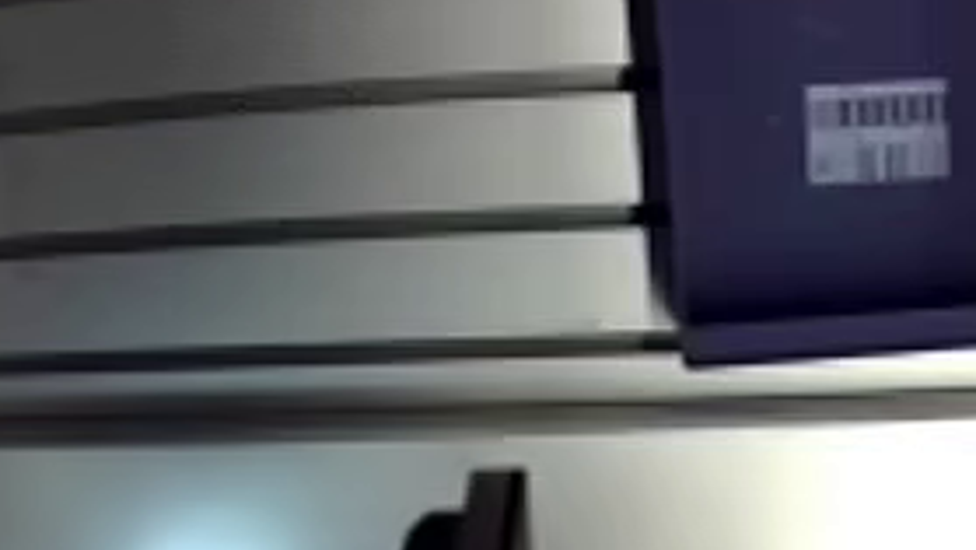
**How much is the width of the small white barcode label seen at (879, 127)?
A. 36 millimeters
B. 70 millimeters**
A.

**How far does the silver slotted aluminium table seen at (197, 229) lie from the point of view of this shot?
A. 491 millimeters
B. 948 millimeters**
A.

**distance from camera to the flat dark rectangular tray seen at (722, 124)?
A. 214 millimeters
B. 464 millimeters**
B.

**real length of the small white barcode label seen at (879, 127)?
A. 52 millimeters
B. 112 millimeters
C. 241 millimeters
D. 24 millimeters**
A.

